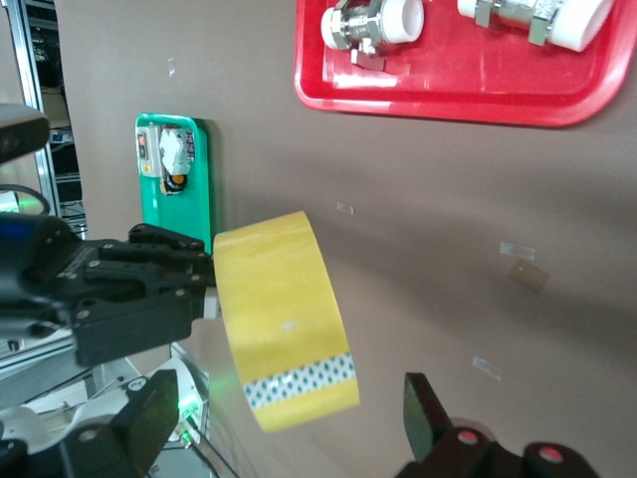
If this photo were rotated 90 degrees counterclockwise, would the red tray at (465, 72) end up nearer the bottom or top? Top
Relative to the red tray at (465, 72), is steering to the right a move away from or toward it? Toward
